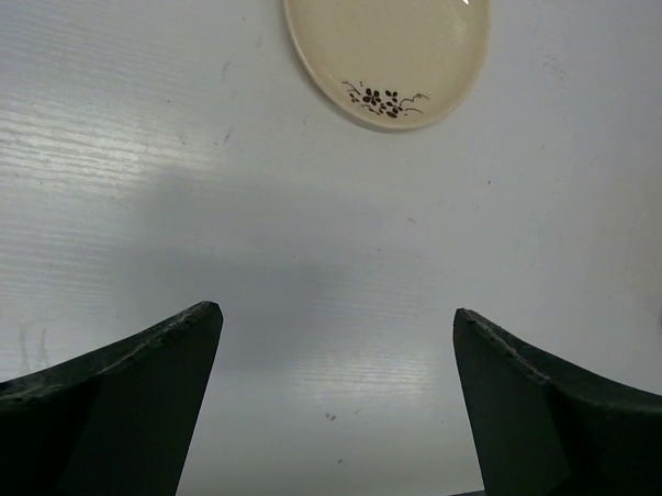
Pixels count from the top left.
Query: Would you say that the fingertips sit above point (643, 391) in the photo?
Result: Yes.
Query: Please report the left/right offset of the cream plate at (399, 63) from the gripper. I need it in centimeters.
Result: Around 4 cm right.
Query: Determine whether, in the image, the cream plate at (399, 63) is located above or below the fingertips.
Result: In the image, the cream plate at (399, 63) is above the fingertips.
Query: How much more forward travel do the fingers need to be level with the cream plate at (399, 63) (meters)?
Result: About 0.21 m along the axis.
